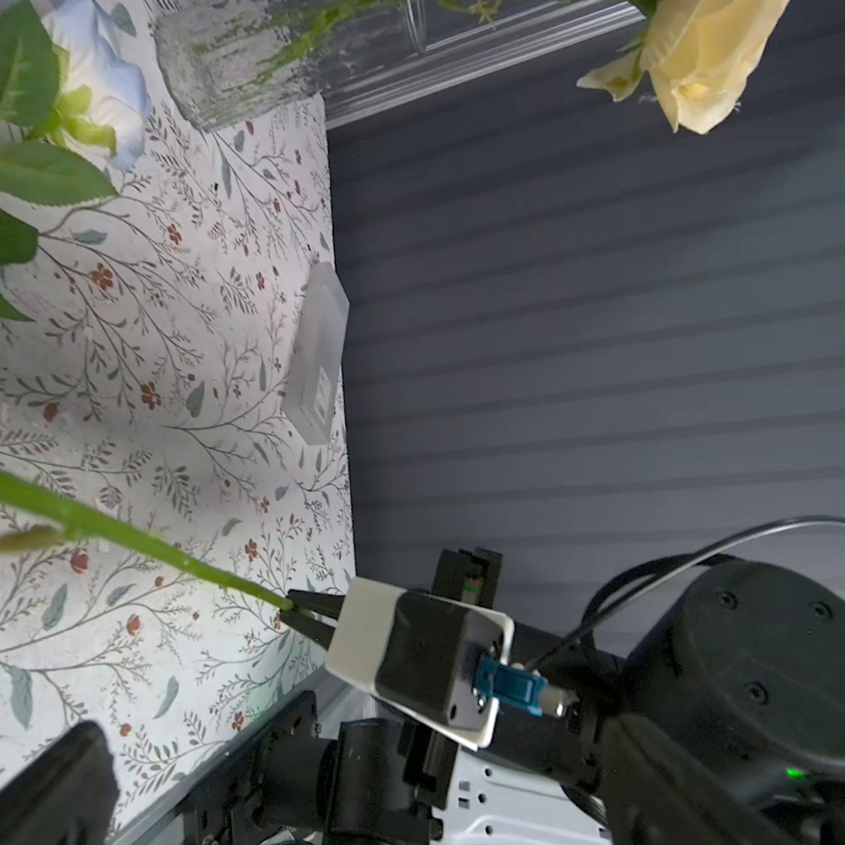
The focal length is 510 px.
**Find the depth of the stem seen at <137, 543>. I need it in inches.**
12.8 inches

**Sideways distance, fingertips to the stem seen at <137, 543>, in inches?**
Left: 5.4 inches

